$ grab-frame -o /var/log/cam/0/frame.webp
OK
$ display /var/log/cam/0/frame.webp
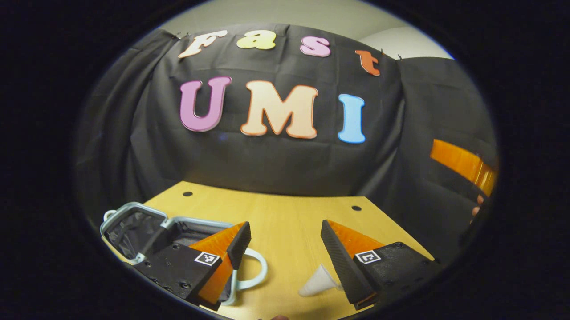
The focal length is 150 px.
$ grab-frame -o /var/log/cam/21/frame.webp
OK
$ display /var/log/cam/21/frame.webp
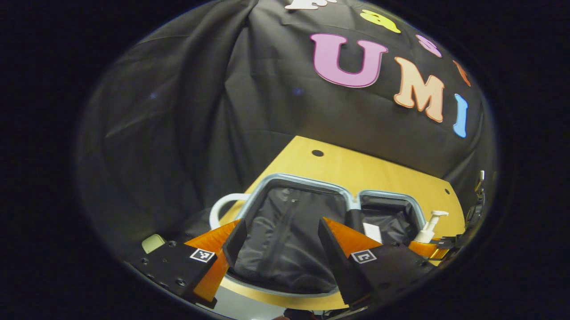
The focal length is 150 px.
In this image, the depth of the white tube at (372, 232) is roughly 0.26 meters.
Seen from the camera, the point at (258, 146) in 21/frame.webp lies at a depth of 0.81 meters.
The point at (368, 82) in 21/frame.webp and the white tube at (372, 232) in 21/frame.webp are 0.60 meters apart.
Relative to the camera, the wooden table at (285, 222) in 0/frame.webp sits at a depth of 0.47 meters.
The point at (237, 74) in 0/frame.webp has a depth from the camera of 0.53 meters.
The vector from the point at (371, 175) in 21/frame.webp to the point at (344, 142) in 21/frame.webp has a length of 0.24 meters.
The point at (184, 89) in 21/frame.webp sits 0.37 meters from the camera.
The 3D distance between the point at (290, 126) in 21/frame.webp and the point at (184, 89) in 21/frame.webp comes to 0.54 meters.
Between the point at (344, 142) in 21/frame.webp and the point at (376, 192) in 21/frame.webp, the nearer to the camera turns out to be the point at (376, 192) in 21/frame.webp.
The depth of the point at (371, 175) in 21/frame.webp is 0.49 meters.
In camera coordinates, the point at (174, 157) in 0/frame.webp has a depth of 0.63 meters.
